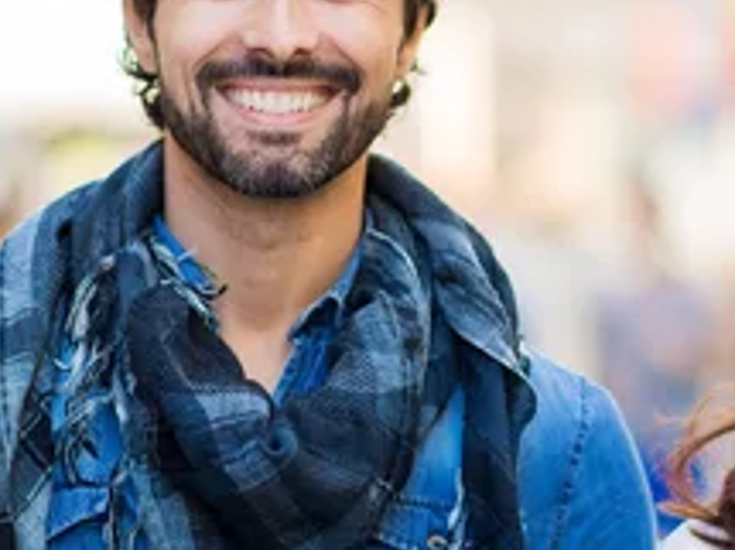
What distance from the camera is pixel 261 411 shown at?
3654mm

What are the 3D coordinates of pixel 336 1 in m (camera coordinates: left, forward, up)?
(0.03, 3.79, 0.26)

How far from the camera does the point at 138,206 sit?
12.7ft

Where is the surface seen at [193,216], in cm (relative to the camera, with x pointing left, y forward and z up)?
(17, 384, 5)

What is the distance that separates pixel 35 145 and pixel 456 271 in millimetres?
13928

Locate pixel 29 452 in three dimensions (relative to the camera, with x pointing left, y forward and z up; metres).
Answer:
(0.31, 3.74, -0.16)

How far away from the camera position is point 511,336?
390 centimetres

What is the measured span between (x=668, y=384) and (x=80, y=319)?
39.6ft

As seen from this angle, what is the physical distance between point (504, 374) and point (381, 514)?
21 centimetres

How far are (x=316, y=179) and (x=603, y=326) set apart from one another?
12532mm

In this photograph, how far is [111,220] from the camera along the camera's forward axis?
3.86 m

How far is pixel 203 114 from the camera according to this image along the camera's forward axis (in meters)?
3.75

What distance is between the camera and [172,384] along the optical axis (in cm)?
367

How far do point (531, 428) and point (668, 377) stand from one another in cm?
1193

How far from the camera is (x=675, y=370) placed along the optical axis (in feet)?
51.6

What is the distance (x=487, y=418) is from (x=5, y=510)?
1.53 feet

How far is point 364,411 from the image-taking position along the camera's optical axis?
3705mm

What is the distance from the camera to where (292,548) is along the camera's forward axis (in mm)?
3654
